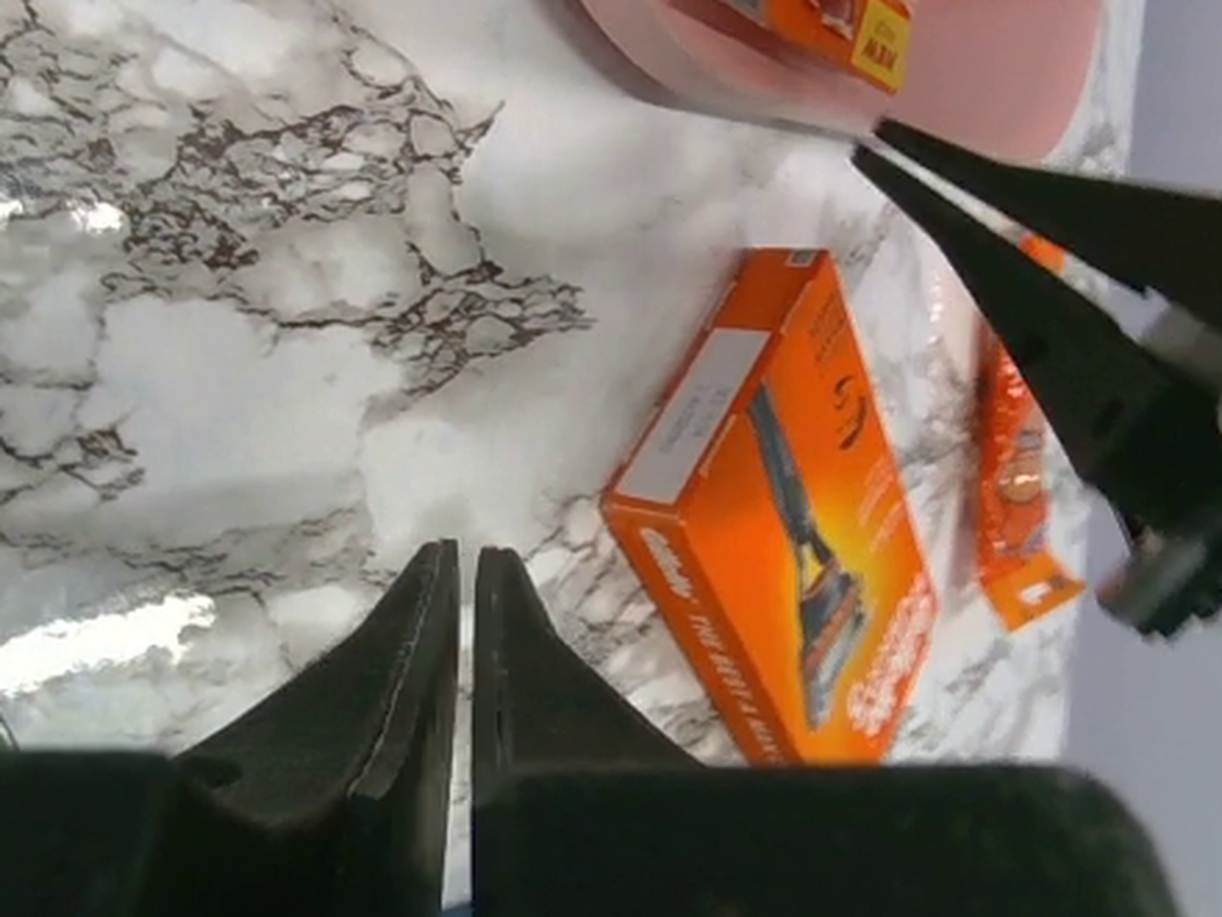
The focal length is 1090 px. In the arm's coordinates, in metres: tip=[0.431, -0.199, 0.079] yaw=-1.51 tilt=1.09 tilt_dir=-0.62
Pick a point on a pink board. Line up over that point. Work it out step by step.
Pink board: pixel (1003, 48)
Going straight down, the gripper lands at: (211, 519)
Gap right in the image ≈ 0.314 m
Gap up in the image ≈ 0.128 m
Image right, in the arm's axes = (cos(yaw), sin(yaw)) = (cos(-1.51), sin(-1.51)) = (0.061, -0.998)
Image up, in the arm's axes = (-sin(yaw), cos(yaw)) = (0.998, 0.061)
Move = gap right × image right + gap up × image up = 0.314 × (0.061, -0.998) + 0.128 × (0.998, 0.061) = (0.147, -0.306) m
Goal = tip + move = (0.431, -0.199) + (0.147, -0.306) = (0.578, -0.505) m
Length of the move = √(0.147² + (-0.306)²) = 0.339 m
Lined up to begin with (within 0.02 m)? 0.339 ≥ 0.02, so no
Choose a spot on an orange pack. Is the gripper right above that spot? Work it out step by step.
Orange pack: pixel (759, 512)
Going straight down, the gripper lands at: (211, 519)
Gap right in the image ≈ 0.154 m
Gap up in the image ≈ -0.018 m
Image right, in the arm's axes = (cos(yaw), sin(yaw)) = (cos(-1.51), sin(-1.51)) = (0.061, -0.998)
Image up, in the arm's axes = (-sin(yaw), cos(yaw)) = (0.998, 0.061)
Move = gap right × image right + gap up × image up = 0.154 × (0.061, -0.998) + (-0.018) × (0.998, 0.061) = (-0.009, -0.155) m
Goal = tip + move = (0.431, -0.199) + (-0.009, -0.155) = (0.422, -0.354) m
Length of the move = √((-0.009)² + (-0.155)²) = 0.155 m
Lined up (within 0.02 m)? 0.155 ≥ 0.02, so no
